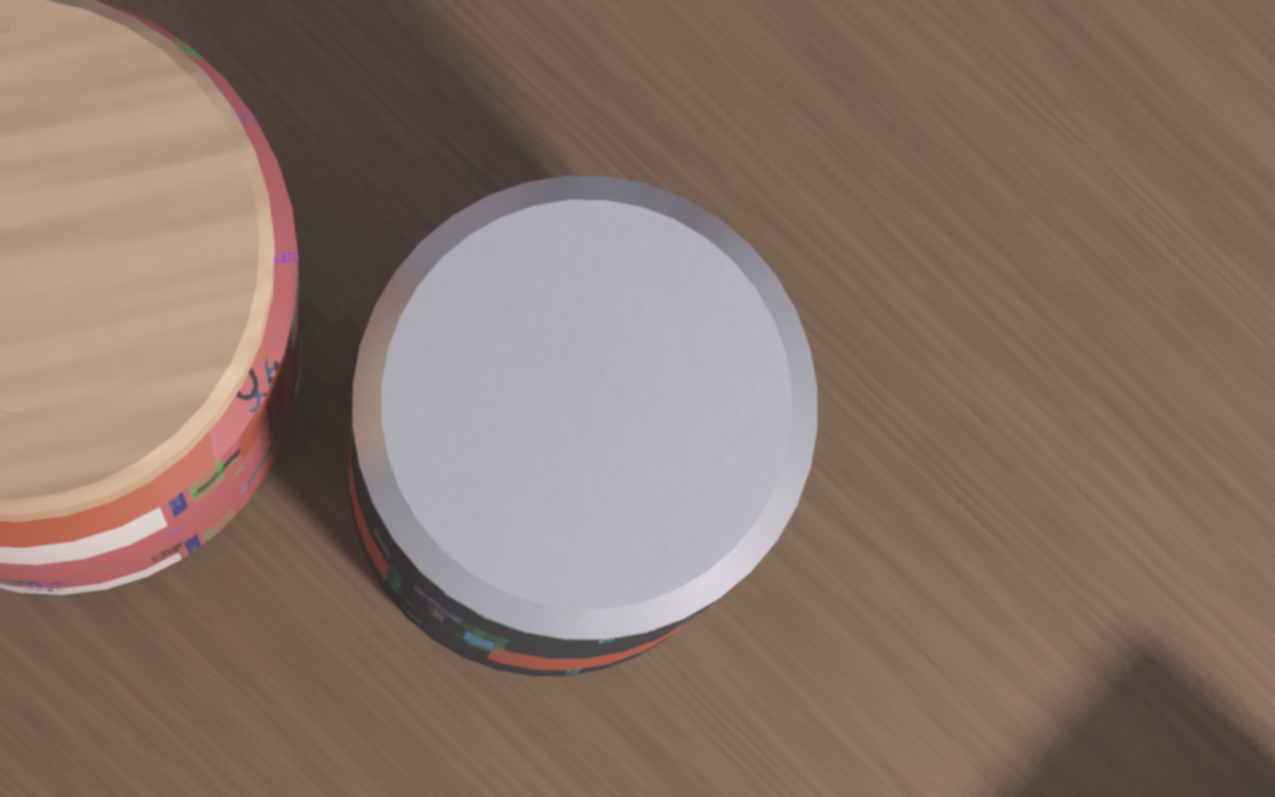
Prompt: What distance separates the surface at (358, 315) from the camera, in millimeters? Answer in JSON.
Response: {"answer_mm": 802}

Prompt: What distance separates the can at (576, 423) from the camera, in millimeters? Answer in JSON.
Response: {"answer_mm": 680}

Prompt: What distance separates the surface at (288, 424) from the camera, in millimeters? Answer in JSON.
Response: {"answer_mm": 789}

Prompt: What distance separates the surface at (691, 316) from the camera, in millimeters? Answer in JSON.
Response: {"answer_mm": 683}

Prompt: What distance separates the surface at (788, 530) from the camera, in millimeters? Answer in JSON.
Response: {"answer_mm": 803}

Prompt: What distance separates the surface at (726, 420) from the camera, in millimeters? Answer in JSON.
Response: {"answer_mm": 682}

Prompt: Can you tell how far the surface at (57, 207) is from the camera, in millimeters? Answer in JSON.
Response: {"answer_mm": 669}

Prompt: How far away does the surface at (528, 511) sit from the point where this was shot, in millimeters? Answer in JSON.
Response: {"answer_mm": 678}

